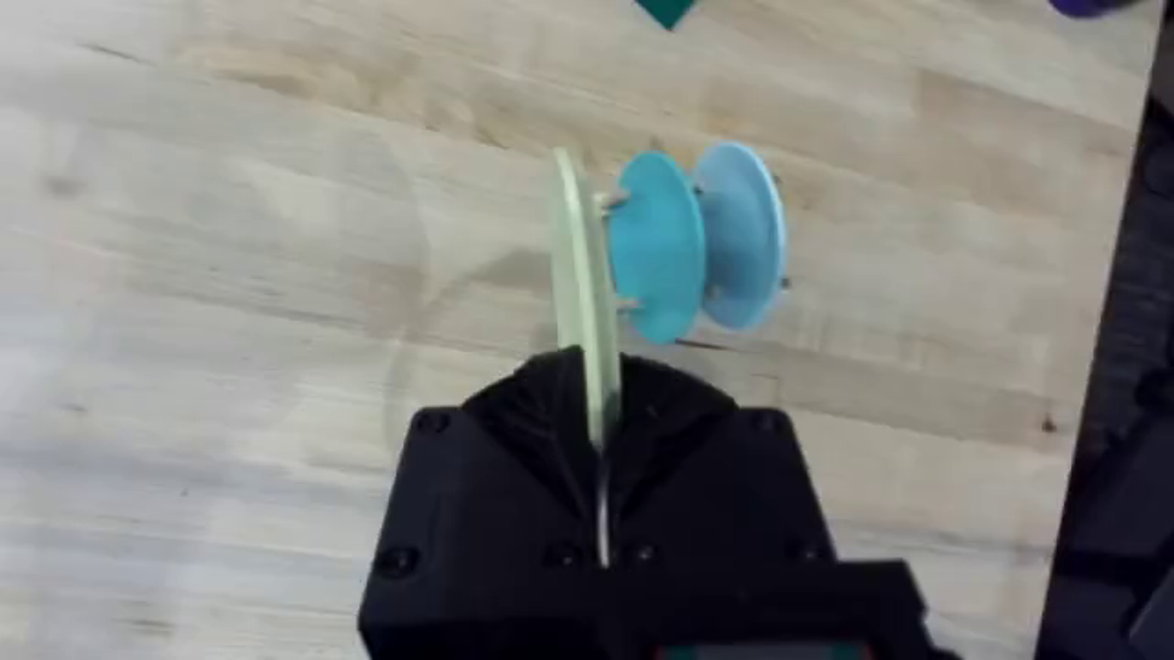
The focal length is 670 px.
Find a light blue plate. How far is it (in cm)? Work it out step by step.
Position in the image: (653, 222)
Edge pixels: (646, 152), (667, 342)
Size in pixels = √((667 - 646)² + (342 - 152)²) = 191 px
Physical size ≈ 11.1 cm
Depth = focal length × physical size / size in pixels = 670 × 11.1 / 191 = 38.9 cm
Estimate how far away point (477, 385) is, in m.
0.445
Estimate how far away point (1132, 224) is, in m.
1.629
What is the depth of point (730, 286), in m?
0.415
